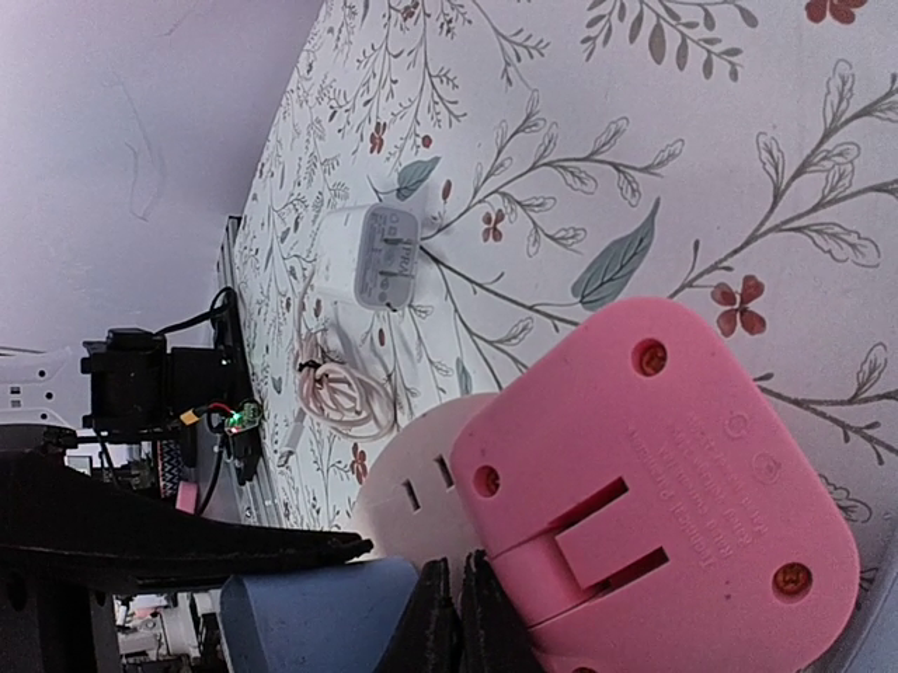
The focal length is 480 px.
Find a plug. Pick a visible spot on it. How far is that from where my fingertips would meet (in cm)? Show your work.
Where the fingertips would meet: pixel (457, 578), depth ~ 9.3 cm
Plug: pixel (369, 244), depth ~ 17.8 cm
Ahead = object depth - fingertip depth = 17.8 - 9.3 = 8.5 cm
Right of the fingertips ~ -3.2 cm
Down from the fingertips ~ -8.6 cm
Distance = sqrt(ahead**2 + right**2 + down**2) = sqrt(8.5**2 + (-3.2)**2 + (-8.6)**2) = 12.5 cm
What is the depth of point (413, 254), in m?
0.191
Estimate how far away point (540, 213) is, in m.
0.140
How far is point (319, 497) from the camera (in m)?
0.265
